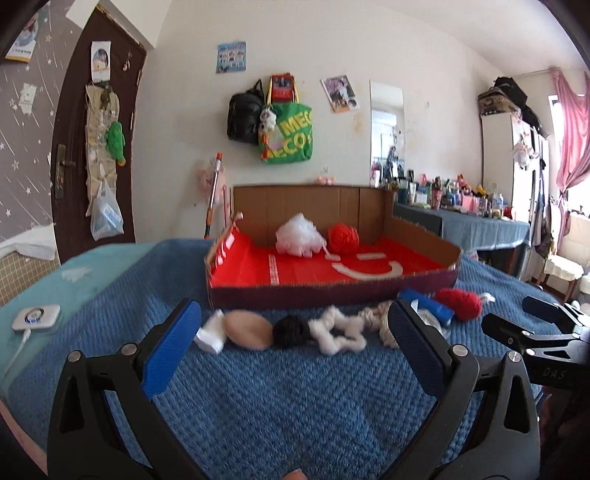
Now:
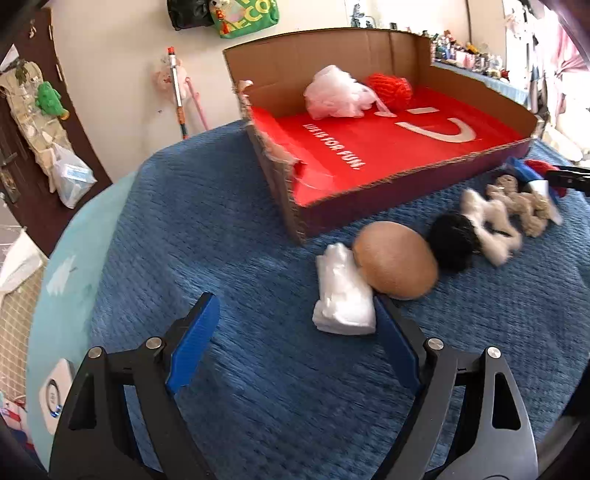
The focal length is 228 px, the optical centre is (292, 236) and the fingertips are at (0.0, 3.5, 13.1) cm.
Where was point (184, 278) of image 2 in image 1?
[153, 306]
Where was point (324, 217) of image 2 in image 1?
[222, 297]
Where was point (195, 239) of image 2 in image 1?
[168, 293]
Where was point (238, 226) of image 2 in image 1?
[191, 295]
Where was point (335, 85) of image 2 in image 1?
[292, 231]
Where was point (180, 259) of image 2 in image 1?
[156, 297]
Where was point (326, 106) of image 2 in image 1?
[285, 245]
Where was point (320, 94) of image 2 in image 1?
[284, 235]
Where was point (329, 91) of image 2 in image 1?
[289, 234]
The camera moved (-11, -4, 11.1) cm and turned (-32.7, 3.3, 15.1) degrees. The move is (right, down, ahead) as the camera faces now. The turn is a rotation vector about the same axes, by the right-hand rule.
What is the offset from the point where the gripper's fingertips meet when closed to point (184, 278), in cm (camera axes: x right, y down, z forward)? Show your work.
Same point in image 1: (153, 306)
Lens distortion: too large to triangulate
Estimated depth ≈ 13.6 cm
Right of the camera ≈ -7.1 cm
Down from the camera ≈ 2.8 cm
Offset = (right, down, depth) - fingertips = (-7.1, 2.8, 13.6) - (0.0, 3.5, 13.1) = (-7.1, -0.7, 0.5) cm
If I closed now, would that point be between the fingertips? no
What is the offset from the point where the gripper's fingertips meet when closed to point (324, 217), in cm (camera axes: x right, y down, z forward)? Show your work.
Same point in image 1: (222, 297)
Lens distortion: small
Corrected for the turn = (222, 297) rotated by (32.7, -3.3, -15.1) degrees = (209, 183)
Shift in x = 209 - 324 = -115 px
Pixels from centre = 209 - 292 = -83 px
Depth = (focal length * move right - pixels from centre * move ahead) / shift = (228 * (-11) - (-83) * 11.1) / (-115) = (-2508 - (-921.3)) / (-115) = -1586.7 / (-115) = 13.8 cm
Right of the camera = (x - centre x) * depth / focal length = (324 - 292) * 13.8 / 228 = 1.9 cm
Down from the camera = (y - centre y) * depth / focal length = (217 - 236) * 13.8 / 228 = -1.1 cm
Offset = (right, down, depth) - fingertips = (1.9, -1.1, 13.8) - (0.0, 3.5, 13.1) = (1.9, -4.6, 0.7) cm
If I closed now, would that point be between the fingertips? no
